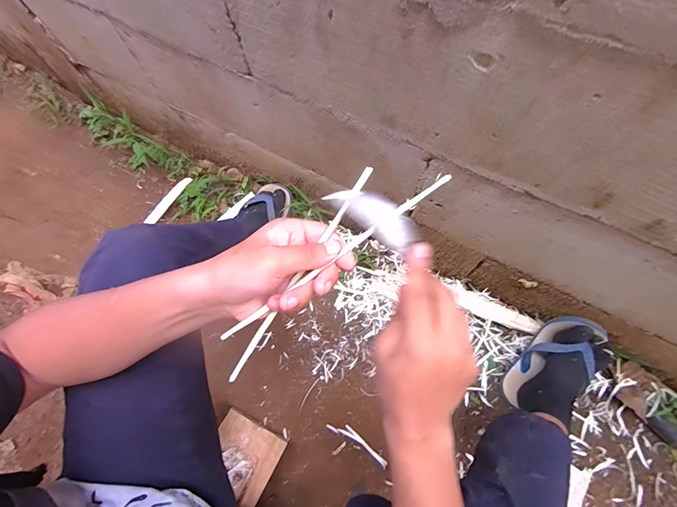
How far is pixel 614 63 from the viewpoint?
0.260m

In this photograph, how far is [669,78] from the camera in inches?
9.88

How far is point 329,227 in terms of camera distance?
28.6cm

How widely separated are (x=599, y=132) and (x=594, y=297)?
353mm

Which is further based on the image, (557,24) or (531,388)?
(531,388)

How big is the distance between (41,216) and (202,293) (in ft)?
3.296

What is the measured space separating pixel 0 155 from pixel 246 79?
40.55 inches

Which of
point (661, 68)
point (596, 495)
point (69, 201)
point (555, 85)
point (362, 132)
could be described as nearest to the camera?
point (661, 68)

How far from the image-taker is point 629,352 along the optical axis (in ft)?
2.120

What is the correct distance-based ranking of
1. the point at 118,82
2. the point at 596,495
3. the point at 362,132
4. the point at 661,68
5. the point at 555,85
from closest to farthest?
1. the point at 661,68
2. the point at 555,85
3. the point at 362,132
4. the point at 596,495
5. the point at 118,82

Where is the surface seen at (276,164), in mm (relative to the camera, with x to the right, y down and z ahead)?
(-138, -198, 752)

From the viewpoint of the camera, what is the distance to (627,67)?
0.258m

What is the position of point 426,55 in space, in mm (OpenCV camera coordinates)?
(87, -197, 335)

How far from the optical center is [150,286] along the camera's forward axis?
0.924 ft

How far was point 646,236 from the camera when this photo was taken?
392 millimetres

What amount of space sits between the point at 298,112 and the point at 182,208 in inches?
22.36

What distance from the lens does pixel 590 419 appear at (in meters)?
0.680

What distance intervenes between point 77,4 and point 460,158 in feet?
2.383

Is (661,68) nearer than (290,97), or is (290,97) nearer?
(661,68)

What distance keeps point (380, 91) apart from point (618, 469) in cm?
81.8

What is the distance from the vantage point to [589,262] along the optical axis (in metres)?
0.480

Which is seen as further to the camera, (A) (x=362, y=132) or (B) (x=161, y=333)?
(A) (x=362, y=132)

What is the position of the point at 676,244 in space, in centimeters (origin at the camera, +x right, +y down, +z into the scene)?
(37.7, -1.0, 37.7)
